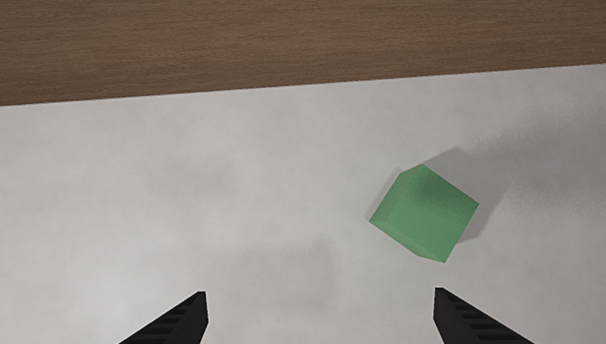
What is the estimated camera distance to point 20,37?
110.4 centimetres

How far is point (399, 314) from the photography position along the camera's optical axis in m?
0.336

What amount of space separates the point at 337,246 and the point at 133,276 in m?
0.200

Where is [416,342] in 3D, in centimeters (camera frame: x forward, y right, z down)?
(33.2, 11.4, 17.1)

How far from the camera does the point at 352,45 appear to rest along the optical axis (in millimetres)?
1151

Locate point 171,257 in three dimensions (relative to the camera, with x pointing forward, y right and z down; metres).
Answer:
(0.335, -0.128, 0.083)

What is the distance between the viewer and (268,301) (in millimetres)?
332

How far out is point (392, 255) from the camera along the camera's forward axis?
344 millimetres

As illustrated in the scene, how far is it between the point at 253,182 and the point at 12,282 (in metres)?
0.238

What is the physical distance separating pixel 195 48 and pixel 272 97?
891 mm

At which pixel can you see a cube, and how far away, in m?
(424,213), 0.289 m

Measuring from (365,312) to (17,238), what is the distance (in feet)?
1.123

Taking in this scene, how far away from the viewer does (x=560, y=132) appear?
1.221 ft

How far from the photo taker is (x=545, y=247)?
0.352 metres

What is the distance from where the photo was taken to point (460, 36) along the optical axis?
1175 millimetres
